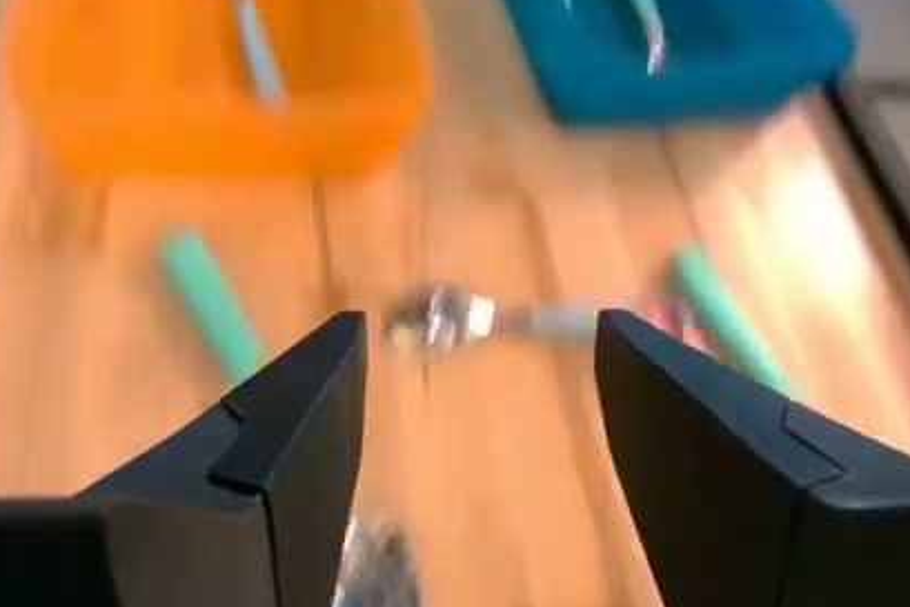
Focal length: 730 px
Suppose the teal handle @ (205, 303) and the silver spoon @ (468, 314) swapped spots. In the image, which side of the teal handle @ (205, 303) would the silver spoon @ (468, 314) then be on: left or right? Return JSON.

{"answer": "left"}

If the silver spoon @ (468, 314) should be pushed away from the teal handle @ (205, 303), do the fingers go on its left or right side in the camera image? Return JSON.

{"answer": "left"}

